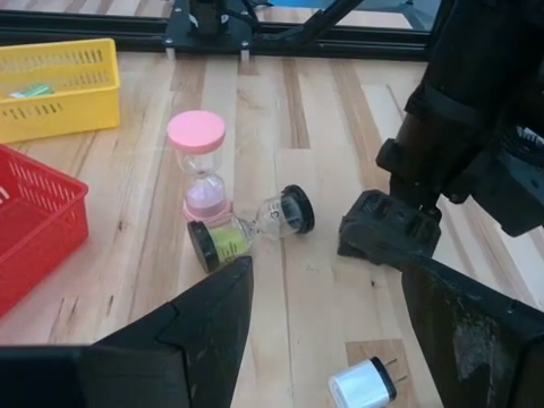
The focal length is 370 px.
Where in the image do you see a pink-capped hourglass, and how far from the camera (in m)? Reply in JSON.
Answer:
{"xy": [203, 170], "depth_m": 0.311}

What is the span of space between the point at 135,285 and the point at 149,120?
0.723 ft

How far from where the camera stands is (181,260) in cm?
32.5

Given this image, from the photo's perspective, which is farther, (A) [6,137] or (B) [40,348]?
(A) [6,137]

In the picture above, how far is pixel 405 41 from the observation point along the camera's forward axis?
1.922 ft

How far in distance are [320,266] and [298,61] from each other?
35.6 centimetres

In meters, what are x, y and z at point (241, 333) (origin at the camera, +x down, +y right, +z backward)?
(0.032, -0.007, -0.090)

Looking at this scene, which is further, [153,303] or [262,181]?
[262,181]

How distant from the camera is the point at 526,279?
1.044 feet

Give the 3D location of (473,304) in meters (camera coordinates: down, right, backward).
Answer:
(0.020, 0.040, -0.069)

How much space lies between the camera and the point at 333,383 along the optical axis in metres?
0.240

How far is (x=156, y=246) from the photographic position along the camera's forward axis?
333 mm

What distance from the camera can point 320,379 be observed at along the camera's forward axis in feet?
0.859

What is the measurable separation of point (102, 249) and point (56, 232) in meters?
0.044

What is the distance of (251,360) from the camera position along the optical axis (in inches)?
10.62

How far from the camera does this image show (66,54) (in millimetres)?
452

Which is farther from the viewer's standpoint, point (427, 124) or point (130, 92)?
point (130, 92)

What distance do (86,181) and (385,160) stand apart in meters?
0.293
